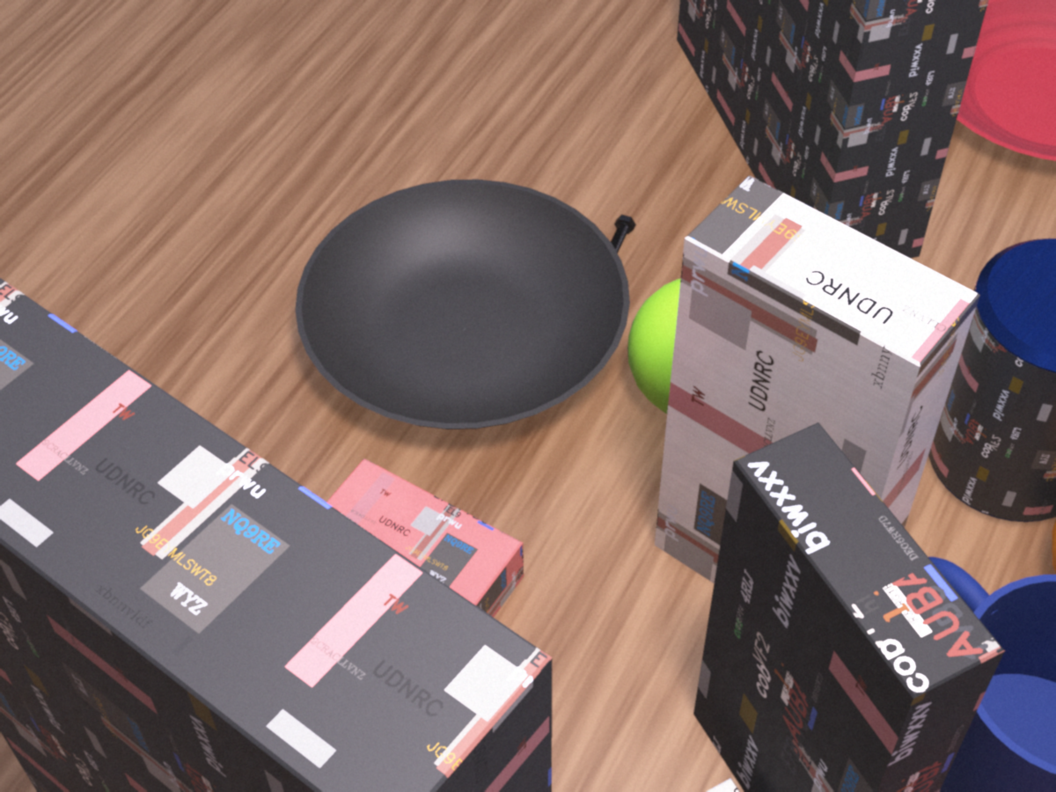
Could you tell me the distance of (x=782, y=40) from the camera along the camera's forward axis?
745mm

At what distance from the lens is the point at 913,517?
0.693 metres

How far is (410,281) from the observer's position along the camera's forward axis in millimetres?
778

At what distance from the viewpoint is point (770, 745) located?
56.5 cm

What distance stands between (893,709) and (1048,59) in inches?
21.19

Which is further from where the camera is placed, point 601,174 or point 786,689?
point 601,174

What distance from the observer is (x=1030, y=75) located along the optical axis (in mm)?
870

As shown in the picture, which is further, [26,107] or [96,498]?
[26,107]

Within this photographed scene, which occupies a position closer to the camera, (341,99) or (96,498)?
(96,498)

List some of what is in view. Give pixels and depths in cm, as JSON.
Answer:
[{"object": "box", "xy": [799, 357], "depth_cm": 53.4}, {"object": "bowl", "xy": [462, 304], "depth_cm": 76.8}]

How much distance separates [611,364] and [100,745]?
0.360 meters

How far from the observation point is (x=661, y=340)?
2.257ft

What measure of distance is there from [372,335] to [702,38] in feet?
0.846

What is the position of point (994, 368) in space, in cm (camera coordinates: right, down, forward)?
(18.8, -1.1, 62.7)

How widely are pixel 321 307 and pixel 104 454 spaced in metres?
0.372

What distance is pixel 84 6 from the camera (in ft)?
3.028

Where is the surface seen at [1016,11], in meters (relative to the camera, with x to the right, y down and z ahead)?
(0.278, -0.219, 0.887)

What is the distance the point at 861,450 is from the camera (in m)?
0.544
